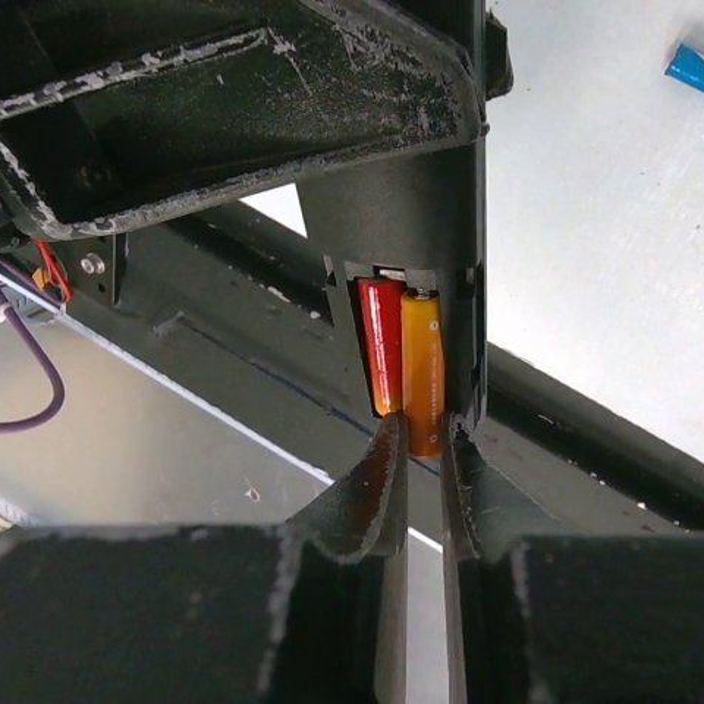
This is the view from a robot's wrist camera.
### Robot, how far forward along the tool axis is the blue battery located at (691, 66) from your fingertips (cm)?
12.2 cm

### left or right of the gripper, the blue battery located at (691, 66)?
right

